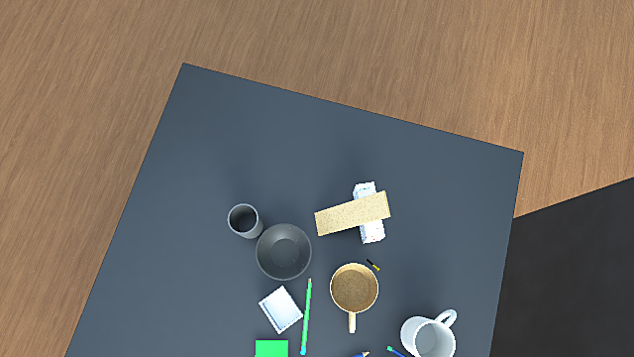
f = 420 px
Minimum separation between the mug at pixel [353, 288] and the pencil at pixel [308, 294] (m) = 0.041 m
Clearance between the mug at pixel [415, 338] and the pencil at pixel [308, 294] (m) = 0.179 m
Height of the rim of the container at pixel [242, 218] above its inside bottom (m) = 0.089 m
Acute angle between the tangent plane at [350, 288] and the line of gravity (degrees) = 90°
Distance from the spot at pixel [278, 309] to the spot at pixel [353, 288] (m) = 0.151 m
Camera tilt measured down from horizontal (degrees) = 76°
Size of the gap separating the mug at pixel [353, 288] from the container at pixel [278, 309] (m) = 0.064 m
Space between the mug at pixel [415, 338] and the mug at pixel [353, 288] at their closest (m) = 0.078 m
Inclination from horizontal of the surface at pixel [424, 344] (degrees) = 0°
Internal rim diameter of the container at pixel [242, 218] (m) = 0.051 m
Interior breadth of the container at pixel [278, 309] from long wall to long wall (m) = 0.047 m
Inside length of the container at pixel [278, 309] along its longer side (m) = 0.060 m
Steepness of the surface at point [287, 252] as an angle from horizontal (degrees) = 0°
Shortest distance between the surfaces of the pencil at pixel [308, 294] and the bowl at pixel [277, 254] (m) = 0.026 m
